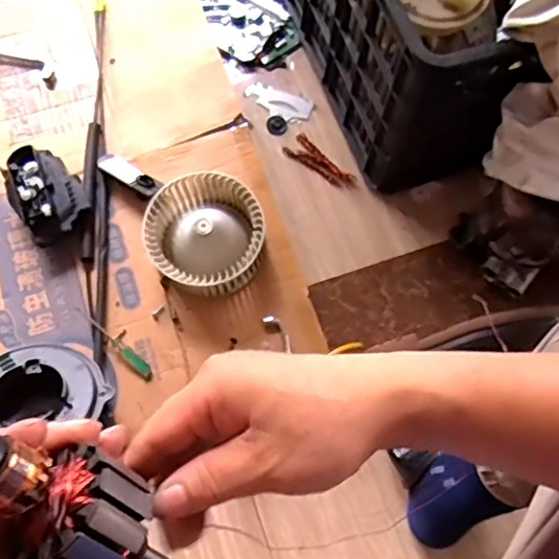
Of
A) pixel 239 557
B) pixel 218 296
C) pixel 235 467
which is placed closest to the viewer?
pixel 235 467

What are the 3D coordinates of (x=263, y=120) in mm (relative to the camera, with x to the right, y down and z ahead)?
(-23, -231, 887)

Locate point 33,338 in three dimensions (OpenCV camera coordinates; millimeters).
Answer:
(-304, 73, 757)

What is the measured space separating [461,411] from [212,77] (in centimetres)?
70.8

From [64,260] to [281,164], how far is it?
0.323 m

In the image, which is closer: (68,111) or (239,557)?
(239,557)

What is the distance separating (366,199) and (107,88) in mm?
405

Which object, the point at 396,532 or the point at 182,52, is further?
the point at 182,52

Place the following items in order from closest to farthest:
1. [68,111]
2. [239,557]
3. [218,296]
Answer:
[239,557]
[218,296]
[68,111]

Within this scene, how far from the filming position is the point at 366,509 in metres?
0.718

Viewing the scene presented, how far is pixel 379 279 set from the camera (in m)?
0.818

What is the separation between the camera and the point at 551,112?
633mm

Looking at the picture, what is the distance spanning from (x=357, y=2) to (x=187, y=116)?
0.283 meters

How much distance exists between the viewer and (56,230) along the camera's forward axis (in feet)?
2.523

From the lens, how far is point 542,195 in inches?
25.44

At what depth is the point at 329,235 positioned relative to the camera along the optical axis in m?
0.836

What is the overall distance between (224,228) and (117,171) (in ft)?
0.578

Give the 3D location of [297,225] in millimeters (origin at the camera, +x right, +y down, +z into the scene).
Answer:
(24, -74, 833)

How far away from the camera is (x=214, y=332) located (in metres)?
0.765

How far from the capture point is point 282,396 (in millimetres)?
266

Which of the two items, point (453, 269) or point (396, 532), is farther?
point (453, 269)

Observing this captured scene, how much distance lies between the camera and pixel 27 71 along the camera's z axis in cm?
89.4

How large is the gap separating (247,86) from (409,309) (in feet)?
1.349
